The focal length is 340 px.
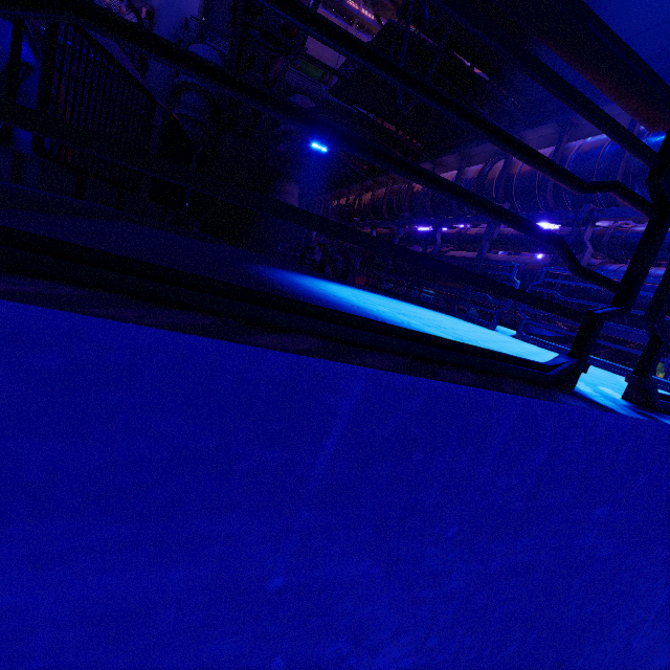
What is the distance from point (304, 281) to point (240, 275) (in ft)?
5.16

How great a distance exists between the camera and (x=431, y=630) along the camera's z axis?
4.40 ft

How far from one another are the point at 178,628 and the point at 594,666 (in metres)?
2.61

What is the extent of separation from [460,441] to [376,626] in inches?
30.1

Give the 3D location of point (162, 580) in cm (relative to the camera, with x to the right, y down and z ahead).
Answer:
(-44, 63, 86)

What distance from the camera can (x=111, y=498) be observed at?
0.76 metres

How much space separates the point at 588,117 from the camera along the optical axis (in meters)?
1.26

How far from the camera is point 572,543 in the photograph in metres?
1.53

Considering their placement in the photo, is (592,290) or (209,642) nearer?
(209,642)

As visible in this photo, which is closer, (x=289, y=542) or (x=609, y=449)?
(x=289, y=542)

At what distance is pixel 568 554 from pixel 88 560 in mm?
1886

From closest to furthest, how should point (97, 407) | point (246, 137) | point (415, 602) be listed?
point (97, 407) → point (415, 602) → point (246, 137)

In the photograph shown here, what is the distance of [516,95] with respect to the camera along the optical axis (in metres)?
8.13

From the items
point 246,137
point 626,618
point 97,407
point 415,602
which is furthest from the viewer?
point 246,137

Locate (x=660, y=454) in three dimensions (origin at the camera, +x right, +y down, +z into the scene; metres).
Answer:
(1.53, 0.56, 1.58)

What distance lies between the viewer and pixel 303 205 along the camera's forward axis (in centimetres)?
2906

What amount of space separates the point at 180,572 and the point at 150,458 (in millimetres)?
356

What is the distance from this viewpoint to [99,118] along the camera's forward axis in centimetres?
524

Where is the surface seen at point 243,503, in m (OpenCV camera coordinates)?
(-0.24, 0.44, 0.88)

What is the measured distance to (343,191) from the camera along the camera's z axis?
68.9 ft

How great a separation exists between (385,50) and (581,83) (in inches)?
174

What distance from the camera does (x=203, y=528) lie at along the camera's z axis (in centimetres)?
86

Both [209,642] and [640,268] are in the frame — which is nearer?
[209,642]
